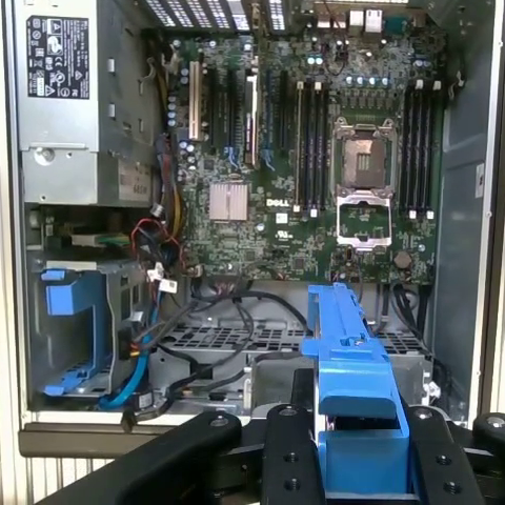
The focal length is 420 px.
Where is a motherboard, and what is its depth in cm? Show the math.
Position in the image: (306, 132)
Edges: (302, 279), (307, 25)
Size in pixels = sqrt((307 - 302)^2 + (279 - 25)^2) = 254 px
True size: about 29.7 cm
Distance from the camera = focal length * true size / size in pixels = 420 * 29.7 / 254 = 49.1 cm
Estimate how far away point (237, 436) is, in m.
0.106
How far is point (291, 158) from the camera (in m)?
0.496
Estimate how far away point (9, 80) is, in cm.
34.2
